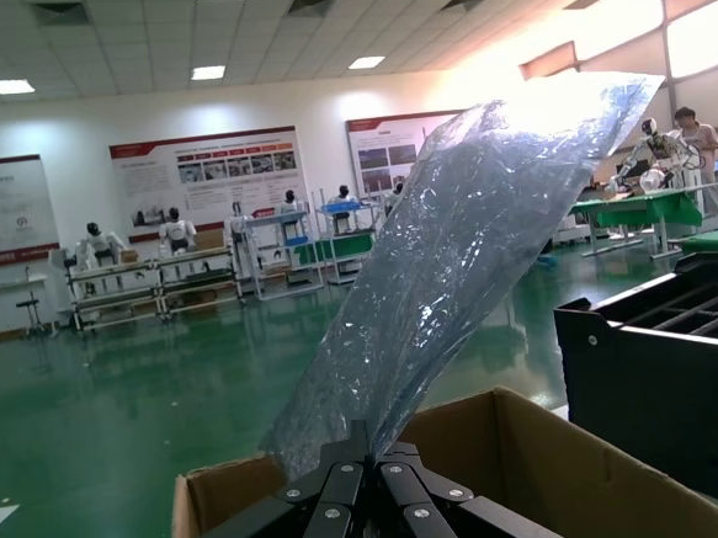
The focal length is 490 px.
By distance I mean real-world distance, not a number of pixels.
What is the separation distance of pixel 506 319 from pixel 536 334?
443mm

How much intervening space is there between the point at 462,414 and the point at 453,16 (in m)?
7.057

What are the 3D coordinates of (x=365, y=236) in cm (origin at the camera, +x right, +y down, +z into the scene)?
(7.7, -41.5, 624.2)

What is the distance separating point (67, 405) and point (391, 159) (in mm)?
5896

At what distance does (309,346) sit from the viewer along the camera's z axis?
3.844 meters

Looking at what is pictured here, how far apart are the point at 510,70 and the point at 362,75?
257.7cm

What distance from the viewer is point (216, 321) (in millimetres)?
5360

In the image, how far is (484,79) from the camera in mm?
8330

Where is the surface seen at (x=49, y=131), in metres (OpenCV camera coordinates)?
(-4.298, -1.919, 6.524)

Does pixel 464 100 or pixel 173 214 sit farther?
pixel 464 100

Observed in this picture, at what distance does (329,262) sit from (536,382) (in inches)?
154.69

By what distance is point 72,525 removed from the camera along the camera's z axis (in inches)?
72.40

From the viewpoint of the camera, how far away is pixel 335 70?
7508 mm

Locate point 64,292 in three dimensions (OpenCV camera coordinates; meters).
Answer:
(-3.868, 0.307, 6.222)

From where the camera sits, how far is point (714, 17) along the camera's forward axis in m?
5.889

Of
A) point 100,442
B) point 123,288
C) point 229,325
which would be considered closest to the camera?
point 100,442

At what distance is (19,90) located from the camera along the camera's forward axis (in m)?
6.092

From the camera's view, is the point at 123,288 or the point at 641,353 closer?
the point at 641,353

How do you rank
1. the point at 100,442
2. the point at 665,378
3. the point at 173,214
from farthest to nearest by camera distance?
the point at 173,214 → the point at 100,442 → the point at 665,378

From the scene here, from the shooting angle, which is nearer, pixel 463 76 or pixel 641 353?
pixel 641 353

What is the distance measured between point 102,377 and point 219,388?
1.343 metres

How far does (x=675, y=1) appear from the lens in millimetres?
6228

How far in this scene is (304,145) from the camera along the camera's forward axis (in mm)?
7626
